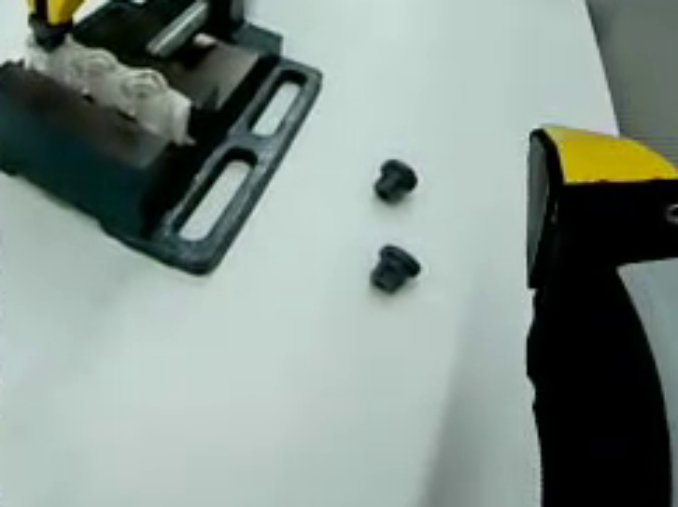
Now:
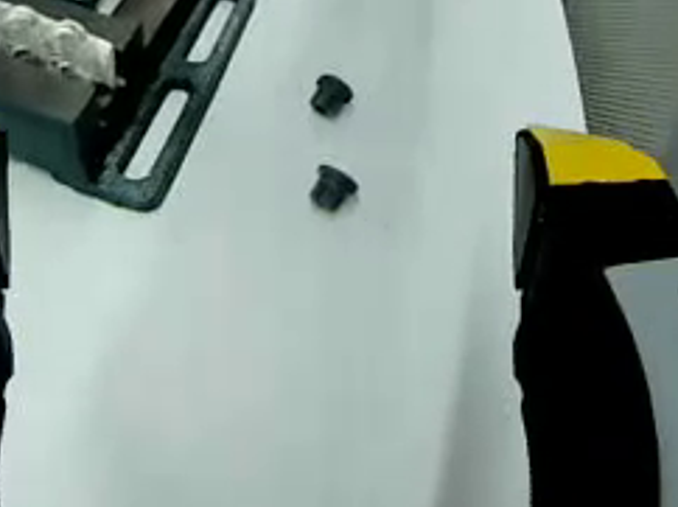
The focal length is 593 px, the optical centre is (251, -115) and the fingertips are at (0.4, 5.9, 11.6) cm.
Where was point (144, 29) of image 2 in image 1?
[218, 93]
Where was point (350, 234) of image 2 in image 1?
[409, 315]
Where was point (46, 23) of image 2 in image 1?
[122, 70]
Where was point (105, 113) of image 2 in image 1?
[168, 170]
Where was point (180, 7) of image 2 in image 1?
[251, 79]
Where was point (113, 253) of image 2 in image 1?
[161, 308]
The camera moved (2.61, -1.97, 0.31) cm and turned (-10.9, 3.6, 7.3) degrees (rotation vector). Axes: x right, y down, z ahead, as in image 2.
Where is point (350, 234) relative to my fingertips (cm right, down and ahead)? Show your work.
Same point in image 1: (409, 315)
Lens distortion: too large to triangulate
Depth by eye ≈ 20.1 cm
Right of the camera ≈ 3.9 cm
Down from the camera ≈ 13.7 cm
From the fingertips = (right, down, depth) − fingertips = (3.9, 13.7, 20.1) − (0.4, 5.9, 11.6) = (3.5, 7.8, 8.5) cm
Would the fingertips close on that exact spot? no
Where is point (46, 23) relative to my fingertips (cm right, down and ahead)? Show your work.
Same point in image 1: (122, 70)
Lens distortion: too large to triangulate
Depth by eye ≈ 22.8 cm
Right of the camera ≈ -8.4 cm
Down from the camera ≈ 5.7 cm
From the fingertips = (right, down, depth) − fingertips = (-8.4, 5.7, 22.8) − (0.4, 5.9, 11.6) = (-8.8, -0.2, 11.2) cm
Would the fingertips close on that exact spot? no
